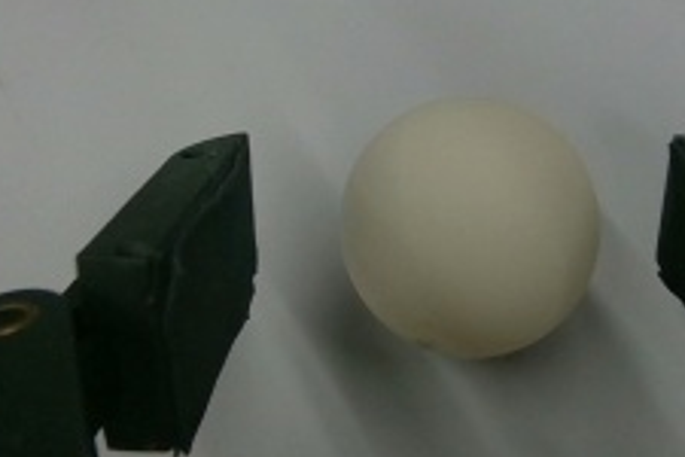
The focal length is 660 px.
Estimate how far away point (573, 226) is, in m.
0.091
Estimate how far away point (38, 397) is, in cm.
5.4
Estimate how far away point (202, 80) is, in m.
0.135
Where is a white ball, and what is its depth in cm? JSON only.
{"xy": [467, 230], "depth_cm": 8.7}
